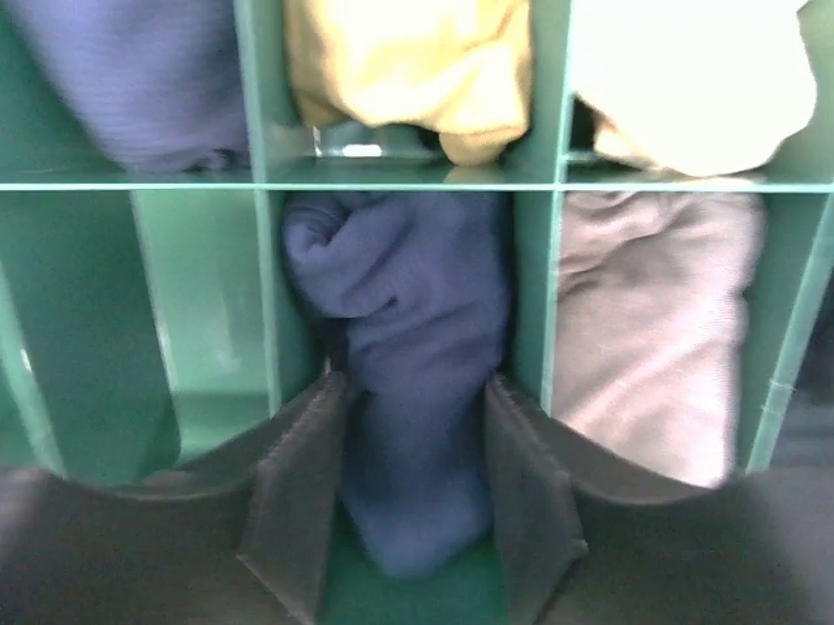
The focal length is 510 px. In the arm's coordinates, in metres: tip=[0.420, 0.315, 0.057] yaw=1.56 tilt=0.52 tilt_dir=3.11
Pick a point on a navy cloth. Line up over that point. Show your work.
Navy cloth: pixel (400, 279)
Spot straight below the gripper: (412, 383)
Offset right in the image ≈ -0.003 m
Offset up in the image ≈ 0.037 m
Image right, in the arm's axes = (cos(yaw), sin(yaw)) = (cos(1.56), sin(1.56)) = (0.011, 1.000)
Image up, in the arm's axes = (-sin(yaw), cos(yaw)) = (-1.000, 0.011)
Move = offset right · image right + offset up · image up = -0.003 · (0.011, 1.000) + 0.037 · (-1.000, 0.011) = (-0.037, -0.003) m
Goal = tip + move = (0.420, 0.315) + (-0.037, -0.003) = (0.383, 0.312) m
Length of the move = √((-0.037)² + (-0.003)²) = 0.037 m
Lined up to begin with (within 0.02 m)? 0.037 ≥ 0.02, so no
